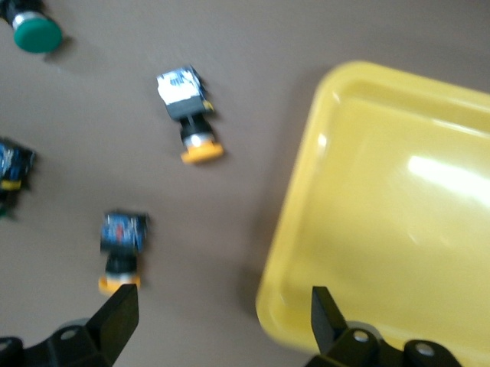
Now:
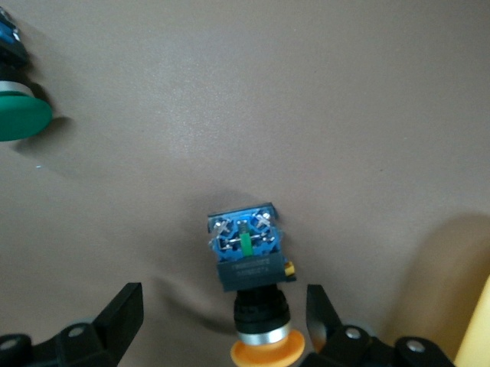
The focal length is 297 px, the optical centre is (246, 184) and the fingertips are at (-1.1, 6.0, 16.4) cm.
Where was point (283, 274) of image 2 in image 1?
[203, 107]
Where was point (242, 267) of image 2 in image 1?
[180, 105]
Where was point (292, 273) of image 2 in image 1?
[210, 107]
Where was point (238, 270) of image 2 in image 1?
[178, 106]
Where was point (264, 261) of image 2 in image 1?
[189, 98]
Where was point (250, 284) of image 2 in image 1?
[186, 114]
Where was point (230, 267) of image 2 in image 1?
[174, 106]
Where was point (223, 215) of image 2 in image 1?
[164, 74]
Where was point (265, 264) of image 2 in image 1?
[190, 100]
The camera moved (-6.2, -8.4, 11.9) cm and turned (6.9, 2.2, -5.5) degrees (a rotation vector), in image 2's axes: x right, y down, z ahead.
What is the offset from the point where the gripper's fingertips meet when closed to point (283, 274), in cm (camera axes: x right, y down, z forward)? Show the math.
Same point in image 1: (203, 107)
Lens distortion: small
Without the rotation = (203, 107) rotated by (-6.9, -2.2, 5.5) degrees = (198, 140)
Disparity in y = 140 - 274 = -134 px
Pixels from centre = 140 - 184 = -44 px
Depth = (focal length * move down - pixels from centre * move ahead) / disparity = (297 * (-8.4) - (-44) * 11.9) / (-134) = (-2494.8 - (-523.6)) / (-134) = -1971.2 / (-134) = 14.7 cm
Right of the camera = (x - centre x) * depth / focal length = (283 - 246) * 14.7 / 297 = 1.8 cm
Down from the camera = (y - centre y) * depth / focal length = (274 - 184) * 14.7 / 297 = 4.5 cm
Offset = (right, down, depth) - fingertips = (1.8, 4.5, 14.7) - (-1.1, 6.0, 16.4) = (2.9, -1.5, -1.7) cm
Between the fingers? maybe
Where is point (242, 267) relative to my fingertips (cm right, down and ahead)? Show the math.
Same point in image 1: (180, 105)
Lens distortion: small
Without the rotation = (180, 105) rotated by (-6.9, -2.2, 5.5) degrees = (176, 135)
Disparity in y = 135 - 267 = -132 px
Pixels from centre = 135 - 184 = -49 px
Depth = (focal length * move down - pixels from centre * move ahead) / disparity = (297 * (-8.4) - (-49) * 11.9) / (-132) = (-2494.8 - (-583.1)) / (-132) = -1911.7 / (-132) = 14.5 cm
Right of the camera = (x - centre x) * depth / focal length = (242 - 246) * 14.5 / 297 = -0.2 cm
Down from the camera = (y - centre y) * depth / focal length = (267 - 184) * 14.5 / 297 = 4.1 cm
Offset = (right, down, depth) - fingertips = (-0.2, 4.1, 14.5) - (-1.1, 6.0, 16.4) = (0.9, -1.9, -1.9) cm
Between the fingers? no
